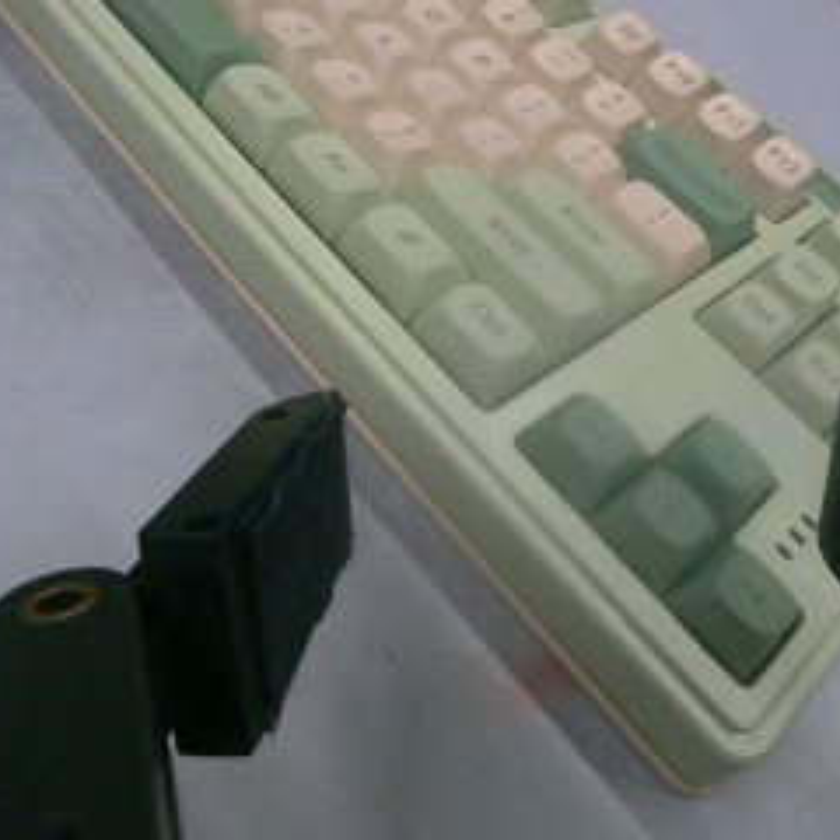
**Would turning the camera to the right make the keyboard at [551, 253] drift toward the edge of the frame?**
no

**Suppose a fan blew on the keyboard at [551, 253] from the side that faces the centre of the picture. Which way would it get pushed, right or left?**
right

